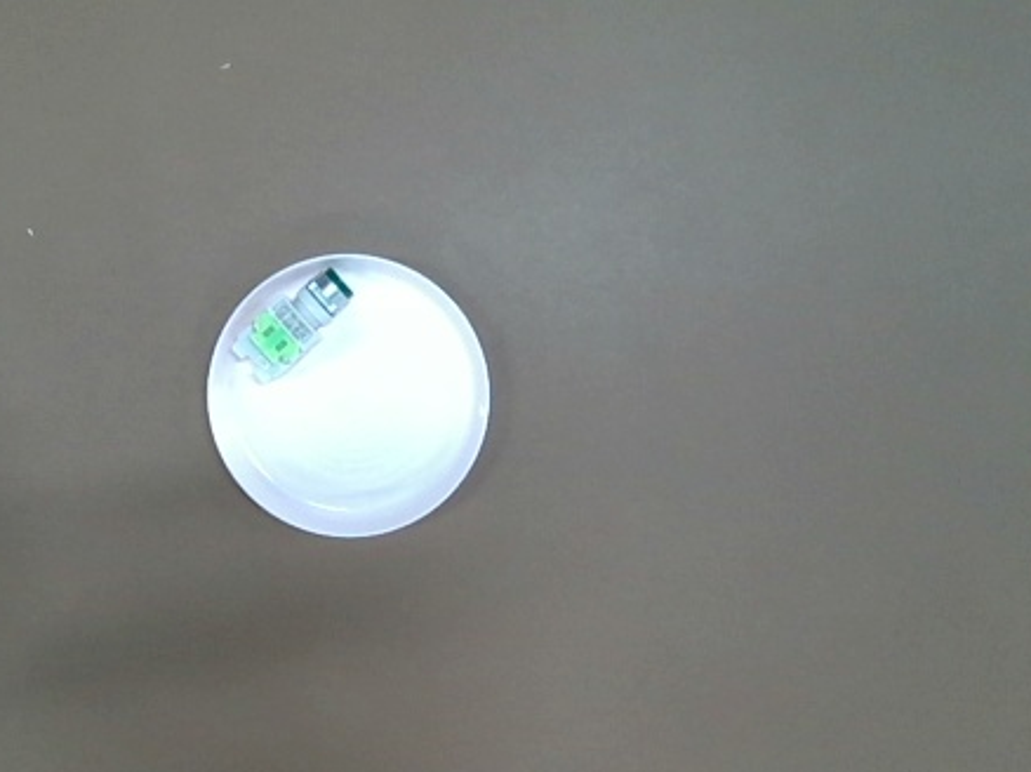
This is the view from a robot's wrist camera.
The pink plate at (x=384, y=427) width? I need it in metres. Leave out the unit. 0.188
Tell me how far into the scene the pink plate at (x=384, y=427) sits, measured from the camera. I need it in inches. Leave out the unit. 24.1
